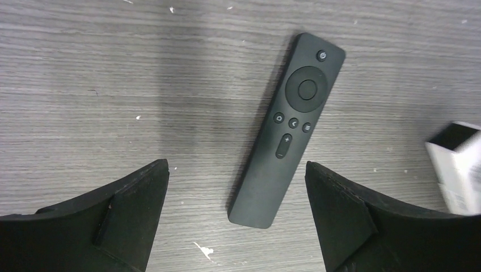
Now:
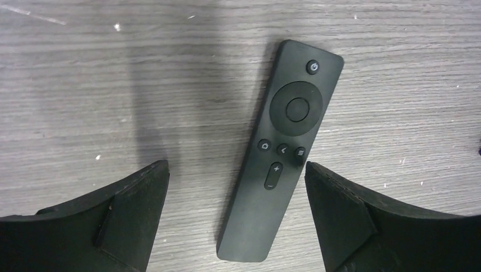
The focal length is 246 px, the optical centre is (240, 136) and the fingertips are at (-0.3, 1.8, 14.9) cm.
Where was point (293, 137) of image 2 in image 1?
[302, 113]
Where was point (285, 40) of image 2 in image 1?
[300, 33]
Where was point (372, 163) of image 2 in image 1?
[365, 148]
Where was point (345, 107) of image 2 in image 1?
[344, 95]
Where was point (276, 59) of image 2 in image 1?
[292, 48]
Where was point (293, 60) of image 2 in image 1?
[306, 48]
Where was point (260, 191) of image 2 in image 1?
[271, 160]
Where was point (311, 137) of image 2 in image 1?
[316, 116]
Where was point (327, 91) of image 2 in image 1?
[331, 77]
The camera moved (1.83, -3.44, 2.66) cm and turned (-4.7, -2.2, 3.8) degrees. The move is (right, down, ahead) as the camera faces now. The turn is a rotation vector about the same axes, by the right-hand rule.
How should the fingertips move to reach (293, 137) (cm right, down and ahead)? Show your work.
In image 1: (302, 113)
Lens distortion: small
Without the rotation = (302, 113) rotated by (4.7, 2.2, -3.8) degrees = (311, 88)
Disparity in y = 88 - 137 = -49 px
Pixels from centre = 88 - 136 = -48 px
Depth = (focal length * move down - pixels from centre * move ahead) / disparity = (246 * (-3.44) - (-48) * 2.66) / (-49) = (-846.24 - (-127.68)) / (-49) = -718.56 / (-49) = 14.7 cm
Right of the camera = (x - centre x) * depth / focal length = (293 - 240) * 14.7 / 246 = 3.2 cm
Down from the camera = (y - centre y) * depth / focal length = (137 - 136) * 14.7 / 246 = 0.1 cm
From the fingertips = (right, down, depth) - fingertips = (3.2, 0.1, 14.7) - (-0.3, 1.8, 14.9) = (3.5, -1.7, -0.2) cm
Would closing now pinch that exact spot? maybe
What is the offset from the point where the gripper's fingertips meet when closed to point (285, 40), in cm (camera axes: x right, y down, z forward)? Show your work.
In image 1: (300, 33)
Lens distortion: small
Without the rotation = (300, 33) rotated by (4.7, 2.2, -3.8) degrees = (305, 3)
Disparity in y = 3 - 40 = -37 px
Pixels from centre = 3 - 136 = -133 px
Depth = (focal length * move down - pixels from centre * move ahead) / disparity = (246 * (-3.44) - (-133) * 2.66) / (-37) = (-846.24 - (-353.78)) / (-37) = -492.46 / (-37) = 13.3 cm
Right of the camera = (x - centre x) * depth / focal length = (285 - 240) * 13.3 / 246 = 2.4 cm
Down from the camera = (y - centre y) * depth / focal length = (40 - 136) * 13.3 / 246 = -5.2 cm
From the fingertips = (right, down, depth) - fingertips = (2.4, -5.2, 13.3) - (-0.3, 1.8, 14.9) = (2.7, -7.0, -1.6) cm
Would closing now pinch that exact spot? no
